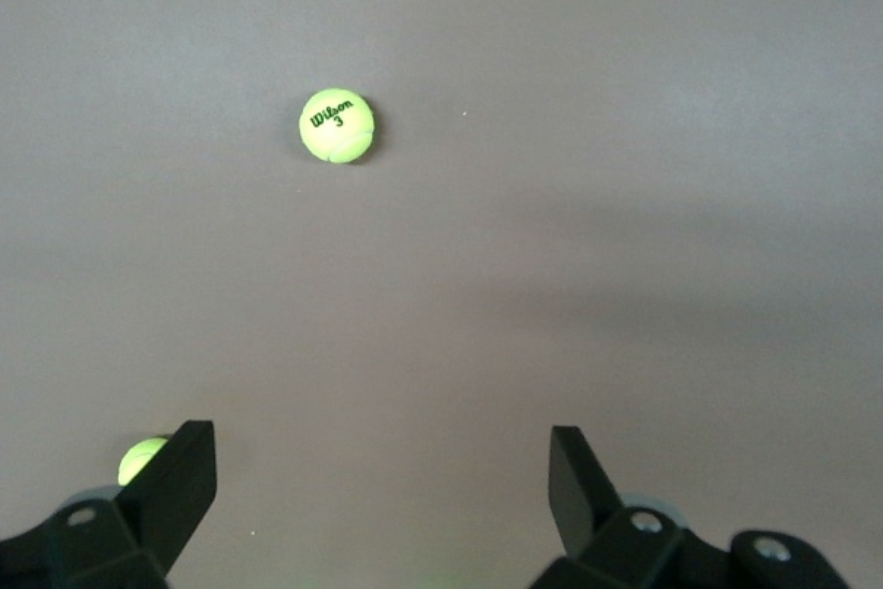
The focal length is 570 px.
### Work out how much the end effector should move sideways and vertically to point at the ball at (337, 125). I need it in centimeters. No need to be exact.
Left 6 cm / up 14 cm

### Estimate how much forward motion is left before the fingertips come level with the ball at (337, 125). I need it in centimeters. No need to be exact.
Roughly 36 cm

